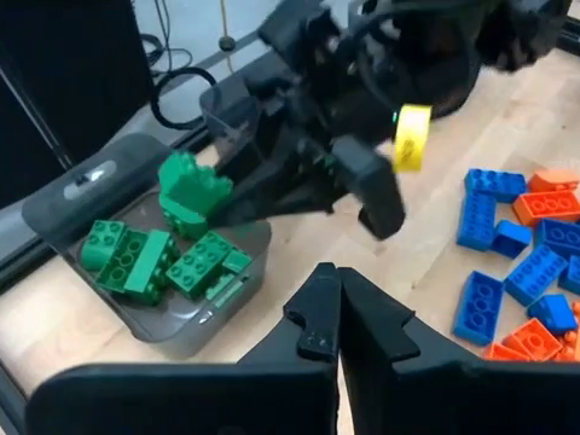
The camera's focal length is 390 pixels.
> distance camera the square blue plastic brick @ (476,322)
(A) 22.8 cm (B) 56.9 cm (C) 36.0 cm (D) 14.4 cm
(C) 36.0 cm
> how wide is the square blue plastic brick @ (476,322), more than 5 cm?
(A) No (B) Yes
(A) No
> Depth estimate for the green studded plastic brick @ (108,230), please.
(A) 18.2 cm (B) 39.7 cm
(B) 39.7 cm
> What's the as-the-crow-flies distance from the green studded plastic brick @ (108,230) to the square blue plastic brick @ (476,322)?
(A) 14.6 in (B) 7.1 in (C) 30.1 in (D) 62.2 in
(A) 14.6 in
